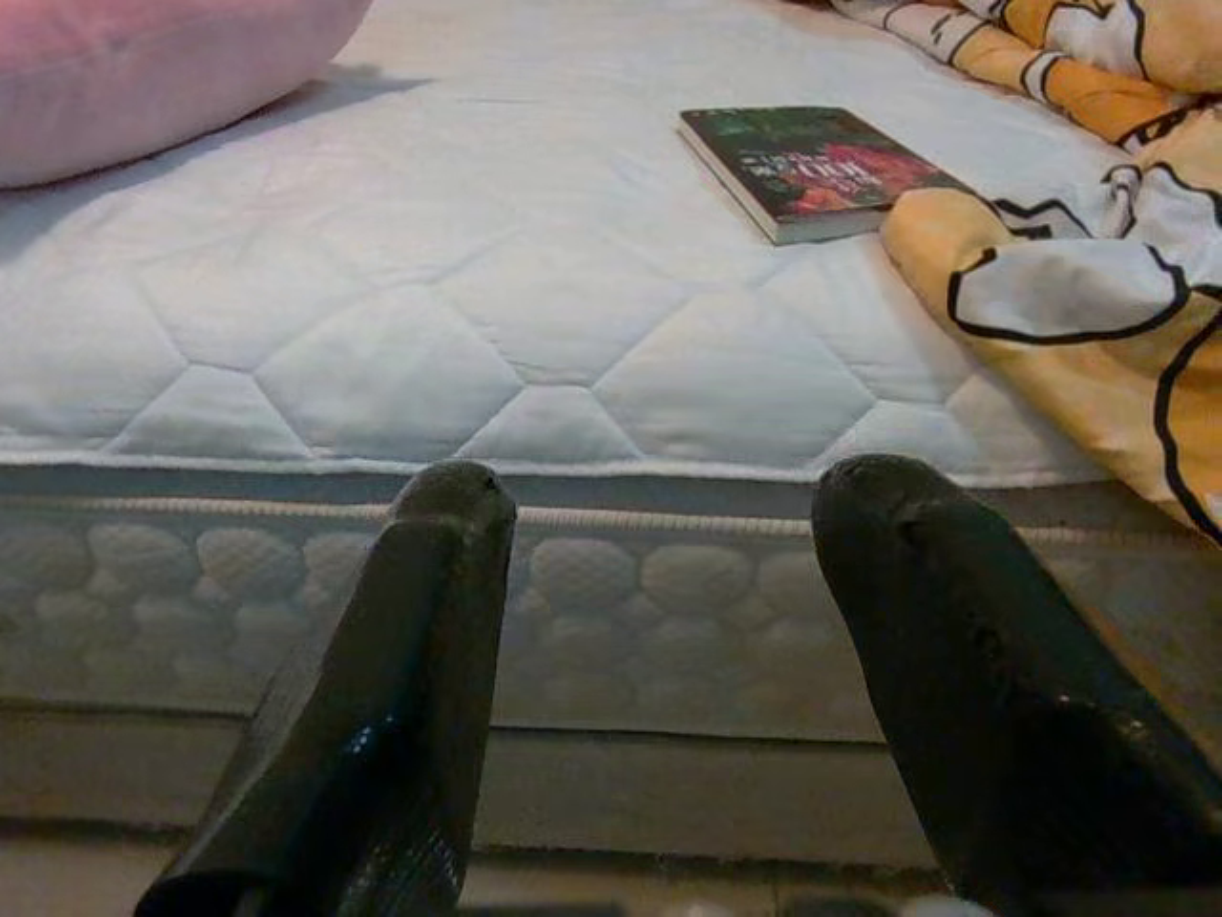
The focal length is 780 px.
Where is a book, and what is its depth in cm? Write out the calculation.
Position in the image: (816, 172)
Edges: (716, 175), (949, 175)
Apparent size = 949 - 716 = 233 px
Real size ≈ 15.9 cm
Depth = focal length · real size / apparent size = 780 · 15.9 / 233 = 53.2 cm
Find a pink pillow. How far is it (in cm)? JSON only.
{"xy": [107, 81], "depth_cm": 50.5}
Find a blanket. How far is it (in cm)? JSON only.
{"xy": [1083, 291], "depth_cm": 39.4}
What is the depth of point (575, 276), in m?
0.475
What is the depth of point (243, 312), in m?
0.459
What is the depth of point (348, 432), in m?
0.430
